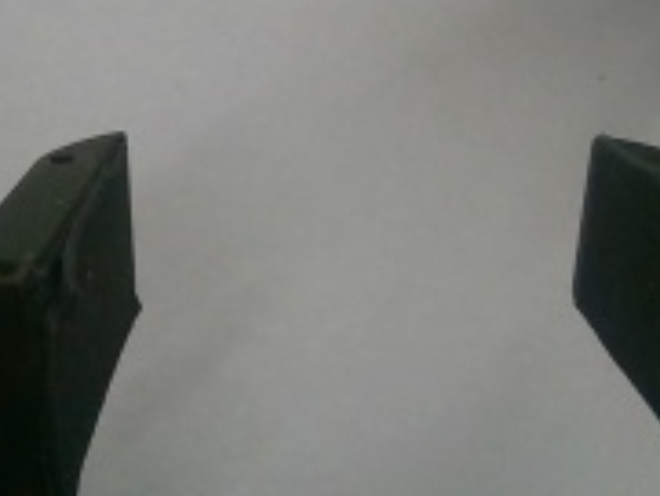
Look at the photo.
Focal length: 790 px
Does the camera see the spot at [479, 5] from a shorter distance than the spot at [373, 238]? Write 1 for yes and 0 for no.
Answer:
0
When you look at this photo, can you tell me which of the two, the spot at [173, 308] or the spot at [435, 122], is positioned farther away from the camera that took it?
Answer:
the spot at [435, 122]
Need to know the nearer one: the spot at [410, 413] or the spot at [49, 330].
Answer:
the spot at [49, 330]
